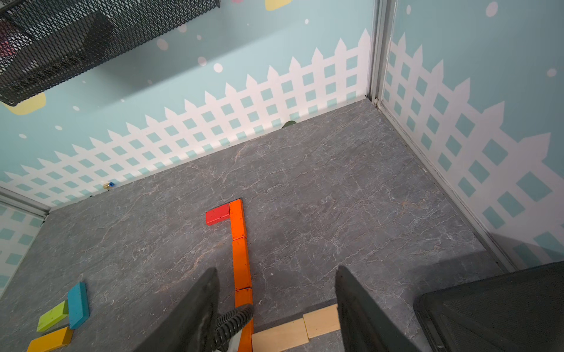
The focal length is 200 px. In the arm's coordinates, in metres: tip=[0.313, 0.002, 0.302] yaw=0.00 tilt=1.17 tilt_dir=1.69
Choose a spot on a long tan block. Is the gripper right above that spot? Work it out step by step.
Long tan block: at (322, 320)
Going straight down, the gripper lands at: (327, 326)
Error right in the picture ≈ -0.007 m
Error up in the picture ≈ 0.007 m
Picture right, in the arm's axes = (cos(yaw), sin(yaw)) = (cos(0.00), sin(0.00)) = (1.000, 0.000)
Picture up, in the arm's axes = (-sin(yaw), cos(yaw)) = (0.000, 1.000)
Move = error right · picture right + error up · picture up = -0.007 · (1.000, 0.000) + 0.007 · (0.000, 1.000) = (-0.007, 0.007) m
Goal = tip + move = (0.313, 0.002) + (-0.007, 0.007) = (0.306, 0.009) m
Length of the move = √((-0.007)² + 0.007²) = 0.010 m
Lined up (within 0.02 m)? 0.010 < 0.02, so yes
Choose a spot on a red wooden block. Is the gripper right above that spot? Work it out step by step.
Red wooden block: at (218, 214)
Going straight down, the gripper lands at: (327, 326)
Error right in the picture ≈ -0.226 m
Error up in the picture ≈ 0.205 m
Picture right, in the arm's axes = (cos(yaw), sin(yaw)) = (cos(0.00), sin(0.00)) = (1.000, 0.000)
Picture up, in the arm's axes = (-sin(yaw), cos(yaw)) = (0.000, 1.000)
Move = error right · picture right + error up · picture up = -0.226 · (1.000, 0.000) + 0.205 · (0.000, 1.000) = (-0.226, 0.205) m
Goal = tip + move = (0.313, 0.002) + (-0.226, 0.205) = (0.087, 0.207) m
Length of the move = √((-0.226)² + 0.205²) = 0.305 m
Lined up (within 0.02 m)? 0.305 ≥ 0.02, so no
